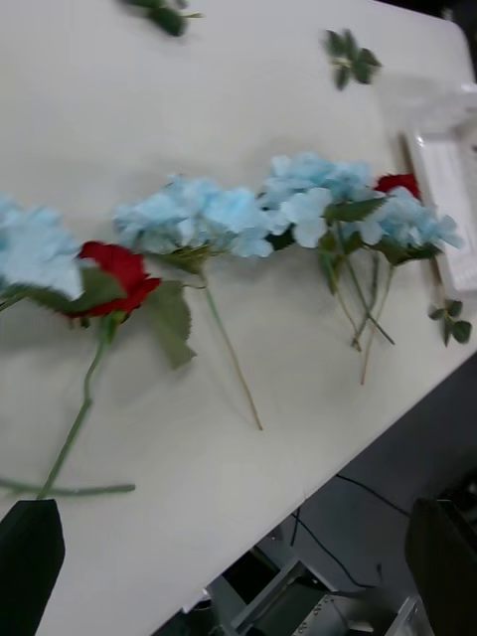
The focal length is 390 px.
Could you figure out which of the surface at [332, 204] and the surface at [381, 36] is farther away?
Seen from the camera, of the surface at [332, 204] and the surface at [381, 36] the further one is the surface at [381, 36].

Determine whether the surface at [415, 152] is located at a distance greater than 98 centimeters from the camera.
No

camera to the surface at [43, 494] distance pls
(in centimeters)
The surface at [43, 494] is at a depth of 34.2 centimeters.

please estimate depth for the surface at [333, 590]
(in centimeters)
The picture puts the surface at [333, 590] at a depth of 63.4 centimeters.

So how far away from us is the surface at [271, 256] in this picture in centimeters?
The distance between the lens and the surface at [271, 256] is 52.4 centimeters.

